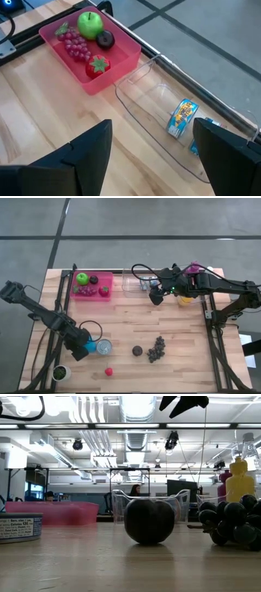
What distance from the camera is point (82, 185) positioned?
0.064 metres

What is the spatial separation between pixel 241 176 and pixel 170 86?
1.450 feet

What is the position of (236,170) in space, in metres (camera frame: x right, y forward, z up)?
(0.041, 0.068, -0.028)

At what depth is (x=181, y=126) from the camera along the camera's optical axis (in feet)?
1.172

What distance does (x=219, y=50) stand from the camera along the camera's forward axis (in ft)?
5.563

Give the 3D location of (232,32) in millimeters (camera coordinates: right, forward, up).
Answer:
(1052, 1816, 670)

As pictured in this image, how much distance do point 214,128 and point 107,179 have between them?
0.346 meters

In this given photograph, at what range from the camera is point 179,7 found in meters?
2.042

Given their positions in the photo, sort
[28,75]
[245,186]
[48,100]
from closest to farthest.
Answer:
1. [245,186]
2. [48,100]
3. [28,75]

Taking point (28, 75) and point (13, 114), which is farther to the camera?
point (28, 75)

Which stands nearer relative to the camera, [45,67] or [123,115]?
[123,115]

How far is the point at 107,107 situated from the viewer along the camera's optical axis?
18.52 inches

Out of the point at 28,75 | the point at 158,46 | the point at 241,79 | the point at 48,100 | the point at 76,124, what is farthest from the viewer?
the point at 158,46

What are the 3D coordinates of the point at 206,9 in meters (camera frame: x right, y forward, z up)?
(0.866, 2.013, 0.998)

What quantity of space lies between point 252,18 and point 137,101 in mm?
2148

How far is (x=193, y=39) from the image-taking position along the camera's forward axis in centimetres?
178.1

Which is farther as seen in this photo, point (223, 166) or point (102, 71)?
point (102, 71)

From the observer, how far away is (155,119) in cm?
44.8

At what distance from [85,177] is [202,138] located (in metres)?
0.062

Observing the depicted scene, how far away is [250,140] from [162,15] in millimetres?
1865

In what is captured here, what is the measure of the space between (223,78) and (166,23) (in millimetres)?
827

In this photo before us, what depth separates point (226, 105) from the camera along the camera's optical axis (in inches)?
17.33

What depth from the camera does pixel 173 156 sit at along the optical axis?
1.320 feet
